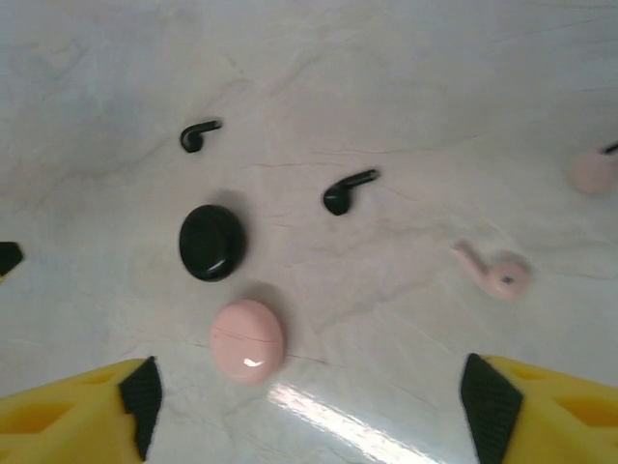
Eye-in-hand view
Operator: If the wrist turned the camera toward the round black case near (210, 242), would it be turning left or right?
Robot: Left.
Operator: To bring the round black case near (210, 242) to the middle of the view, should the image content be dragged right or left?
Robot: Right.
